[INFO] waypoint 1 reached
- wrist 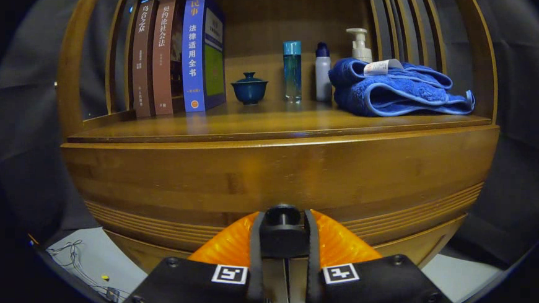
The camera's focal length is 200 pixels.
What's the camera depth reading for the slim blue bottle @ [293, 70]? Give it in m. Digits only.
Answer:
0.371
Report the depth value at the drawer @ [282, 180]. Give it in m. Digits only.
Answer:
0.139
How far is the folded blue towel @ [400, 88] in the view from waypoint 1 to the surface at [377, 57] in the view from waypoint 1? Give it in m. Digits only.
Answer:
0.329
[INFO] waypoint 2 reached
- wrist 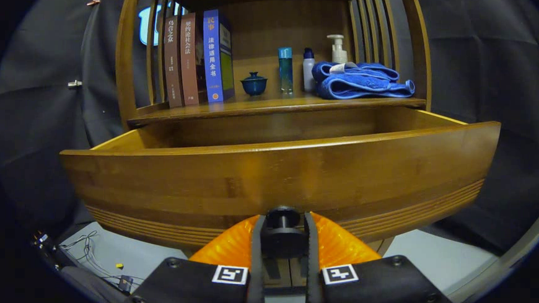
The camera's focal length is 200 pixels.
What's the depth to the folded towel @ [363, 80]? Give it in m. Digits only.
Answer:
0.300
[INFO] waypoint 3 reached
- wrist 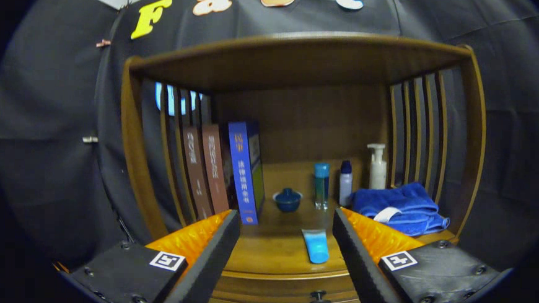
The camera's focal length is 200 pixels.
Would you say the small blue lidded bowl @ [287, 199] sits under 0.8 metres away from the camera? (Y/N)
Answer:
Y
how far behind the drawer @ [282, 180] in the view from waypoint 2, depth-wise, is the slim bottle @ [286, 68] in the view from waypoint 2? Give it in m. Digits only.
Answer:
0.354
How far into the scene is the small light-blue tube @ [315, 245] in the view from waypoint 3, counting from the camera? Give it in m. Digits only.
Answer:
0.317
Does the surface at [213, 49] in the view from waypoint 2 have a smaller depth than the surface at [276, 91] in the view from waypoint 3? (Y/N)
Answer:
Y
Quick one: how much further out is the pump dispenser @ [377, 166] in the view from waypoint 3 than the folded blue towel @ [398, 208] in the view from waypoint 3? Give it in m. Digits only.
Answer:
0.156
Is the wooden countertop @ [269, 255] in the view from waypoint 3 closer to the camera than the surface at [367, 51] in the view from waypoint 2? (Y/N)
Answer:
Y
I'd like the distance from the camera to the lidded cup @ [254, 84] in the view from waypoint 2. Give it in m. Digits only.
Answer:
0.493
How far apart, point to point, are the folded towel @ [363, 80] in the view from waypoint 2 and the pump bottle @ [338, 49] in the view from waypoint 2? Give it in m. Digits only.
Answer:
0.247
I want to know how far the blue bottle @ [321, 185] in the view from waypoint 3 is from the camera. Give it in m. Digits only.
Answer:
0.493
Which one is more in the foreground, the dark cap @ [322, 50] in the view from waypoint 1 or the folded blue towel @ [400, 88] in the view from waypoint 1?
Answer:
folded blue towel
